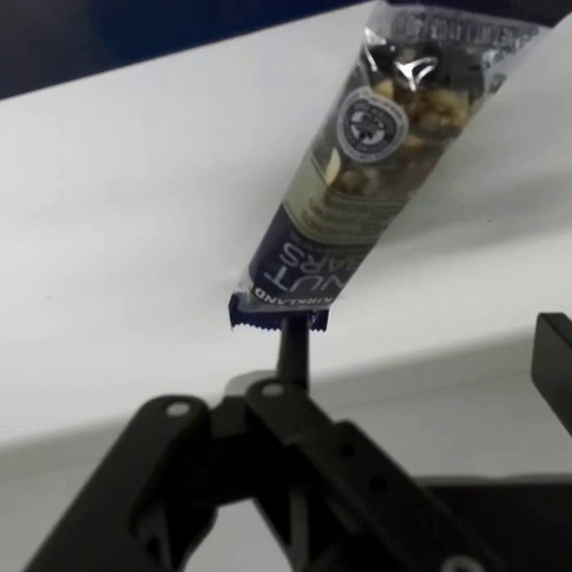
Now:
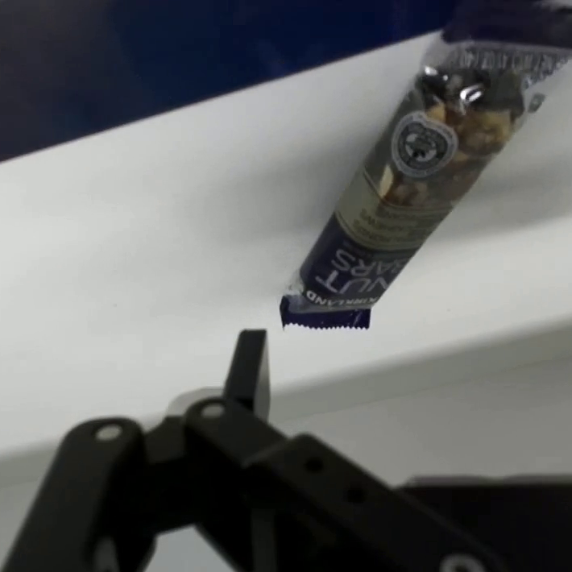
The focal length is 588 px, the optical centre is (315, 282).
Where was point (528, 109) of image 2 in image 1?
[487, 90]
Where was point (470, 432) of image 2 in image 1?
[440, 444]
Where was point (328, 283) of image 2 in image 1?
[277, 280]
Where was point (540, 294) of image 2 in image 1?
[512, 301]
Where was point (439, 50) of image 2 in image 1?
[384, 15]
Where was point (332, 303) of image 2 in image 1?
[283, 302]
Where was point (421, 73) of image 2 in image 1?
[366, 42]
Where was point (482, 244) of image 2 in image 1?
[448, 245]
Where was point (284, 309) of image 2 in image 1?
[233, 308]
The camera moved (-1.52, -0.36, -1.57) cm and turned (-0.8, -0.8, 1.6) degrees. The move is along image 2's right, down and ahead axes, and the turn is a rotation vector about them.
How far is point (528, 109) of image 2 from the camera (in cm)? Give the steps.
Match in image 1: (487, 90)
Lens distortion: small
With the camera's turn undone = (487, 90) rotated by (0.8, 0.8, -1.6) degrees = (491, 75)
Parallax in x = 491 - 528 = -37 px
Pixels from centre = 491 - 315 = 176 px
Depth = (focal length * move right - pixels from centre * move ahead) / parallax = (588 * (-1.52) - 176 * (-1.57)) / (-37) = (-893.76 - (-276.32)) / (-37) = -617.44 / (-37) = 16.7 cm
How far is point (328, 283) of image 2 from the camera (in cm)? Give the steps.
Match in image 1: (277, 280)
Lens distortion: small
With the camera's turn undone = (277, 280) rotated by (0.8, 0.8, -1.6) degrees = (285, 273)
Parallax in x = 285 - 328 = -43 px
Pixels from centre = 285 - 315 = -30 px
Depth = (focal length * move right - pixels from centre * move ahead) / parallax = (588 * (-1.52) - (-30) * (-1.57)) / (-43) = (-893.76 - 47.1) / (-43) = -940.86 / (-43) = 21.9 cm
